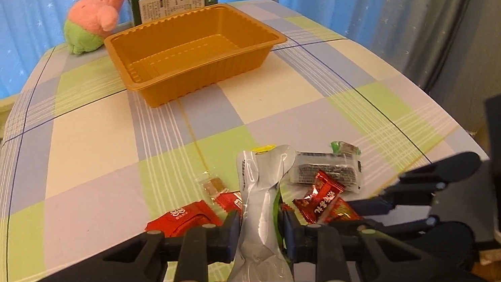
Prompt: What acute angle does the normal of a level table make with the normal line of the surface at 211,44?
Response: approx. 4°

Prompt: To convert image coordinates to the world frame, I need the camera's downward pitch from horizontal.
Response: approx. 47°

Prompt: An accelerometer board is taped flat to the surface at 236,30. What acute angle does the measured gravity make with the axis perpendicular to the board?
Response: approx. 76°

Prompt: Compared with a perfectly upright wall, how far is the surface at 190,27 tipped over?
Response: approx. 10°

